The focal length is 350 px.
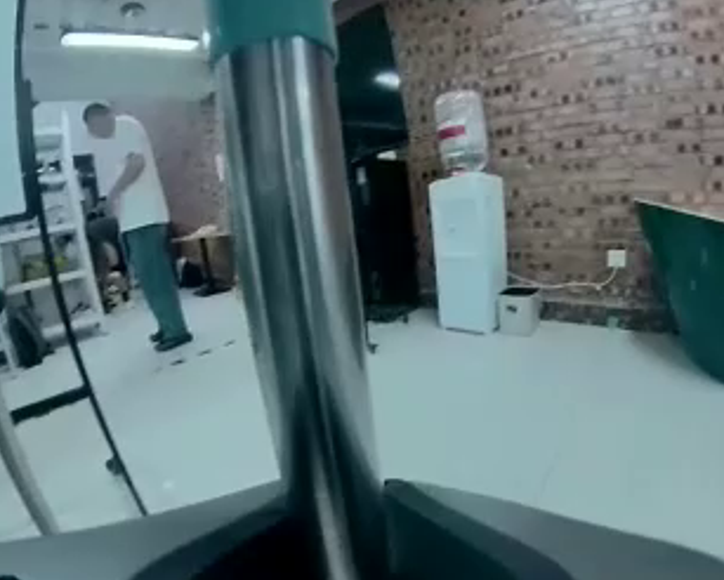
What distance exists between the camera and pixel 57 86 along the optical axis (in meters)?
2.843

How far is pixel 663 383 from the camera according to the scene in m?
1.076

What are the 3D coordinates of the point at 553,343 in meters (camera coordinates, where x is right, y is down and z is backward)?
(0.921, 0.251, -1.591)

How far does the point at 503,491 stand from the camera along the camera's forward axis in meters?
0.777

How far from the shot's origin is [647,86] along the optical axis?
4.198 ft

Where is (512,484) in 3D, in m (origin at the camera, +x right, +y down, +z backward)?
(0.384, 0.490, -0.794)

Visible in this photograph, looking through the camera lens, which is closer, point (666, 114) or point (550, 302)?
point (666, 114)

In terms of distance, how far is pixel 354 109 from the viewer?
1636 millimetres

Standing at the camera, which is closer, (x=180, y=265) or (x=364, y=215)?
(x=364, y=215)

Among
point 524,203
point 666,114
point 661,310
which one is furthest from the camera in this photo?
point 524,203

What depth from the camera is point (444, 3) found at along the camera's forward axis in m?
1.801

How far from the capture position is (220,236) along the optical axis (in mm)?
4128

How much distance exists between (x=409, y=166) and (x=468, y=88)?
0.614 metres

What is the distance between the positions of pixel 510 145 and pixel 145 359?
2.516m

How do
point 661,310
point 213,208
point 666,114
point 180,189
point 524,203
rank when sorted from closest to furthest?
point 666,114 < point 661,310 < point 524,203 < point 213,208 < point 180,189

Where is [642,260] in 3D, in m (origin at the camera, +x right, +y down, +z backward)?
(1.375, -0.155, -1.492)

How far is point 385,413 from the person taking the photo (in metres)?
1.205

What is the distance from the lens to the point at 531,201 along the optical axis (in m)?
1.811

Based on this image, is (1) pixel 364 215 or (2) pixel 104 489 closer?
(2) pixel 104 489

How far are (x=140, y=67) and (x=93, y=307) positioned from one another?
271.5 cm

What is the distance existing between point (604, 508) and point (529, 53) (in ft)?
6.613

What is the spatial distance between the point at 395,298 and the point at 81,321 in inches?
113.86

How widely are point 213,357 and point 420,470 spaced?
1.480m
